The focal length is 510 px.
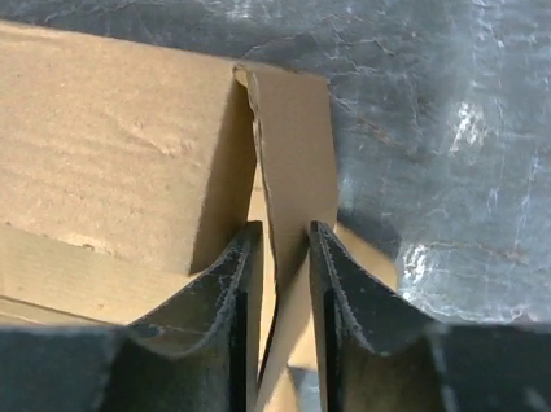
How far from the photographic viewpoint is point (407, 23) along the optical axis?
18.4cm

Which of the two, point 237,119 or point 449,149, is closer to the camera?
point 237,119

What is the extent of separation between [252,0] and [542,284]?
164 mm

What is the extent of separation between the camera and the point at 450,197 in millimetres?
203

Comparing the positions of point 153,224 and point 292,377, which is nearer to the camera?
point 153,224

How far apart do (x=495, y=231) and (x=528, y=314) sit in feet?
0.130

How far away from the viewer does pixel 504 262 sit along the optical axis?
206 millimetres

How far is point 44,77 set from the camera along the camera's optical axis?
126mm

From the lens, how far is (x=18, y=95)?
128 mm

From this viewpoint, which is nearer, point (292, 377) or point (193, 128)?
point (193, 128)

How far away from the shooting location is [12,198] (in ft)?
0.426

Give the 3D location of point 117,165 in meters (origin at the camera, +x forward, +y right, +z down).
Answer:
(0.123, -0.038, -0.010)

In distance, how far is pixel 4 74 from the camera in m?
0.128

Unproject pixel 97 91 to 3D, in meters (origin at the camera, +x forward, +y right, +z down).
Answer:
(0.123, -0.043, -0.028)

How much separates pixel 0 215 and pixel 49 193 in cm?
1.5

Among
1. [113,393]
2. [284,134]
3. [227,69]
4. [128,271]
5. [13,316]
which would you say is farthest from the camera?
[13,316]

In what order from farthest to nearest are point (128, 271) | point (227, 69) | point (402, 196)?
point (128, 271)
point (402, 196)
point (227, 69)

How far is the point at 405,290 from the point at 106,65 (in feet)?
0.513

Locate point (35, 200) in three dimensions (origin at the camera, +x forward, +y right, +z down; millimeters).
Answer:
(128, -60, -2)

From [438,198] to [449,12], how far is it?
0.073 m

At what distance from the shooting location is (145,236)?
0.403 feet

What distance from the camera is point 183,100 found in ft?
0.392

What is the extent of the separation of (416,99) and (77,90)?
0.125 m
